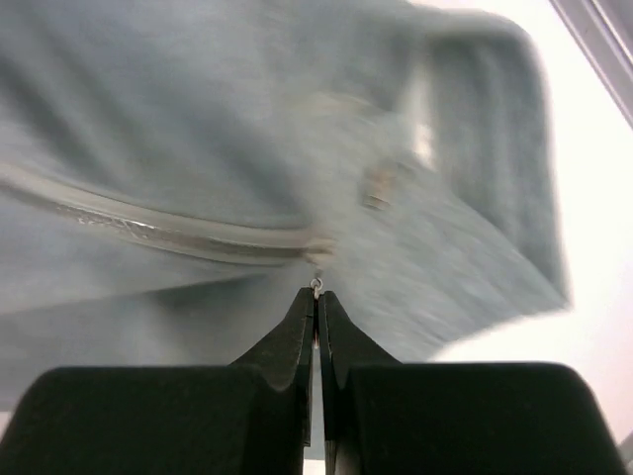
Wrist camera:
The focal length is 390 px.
real distance the spot at 603,409 to the spot at 2,246	429 mm.
3D dist the spot at 585,39 to the metal rail at 597,45	12 mm.
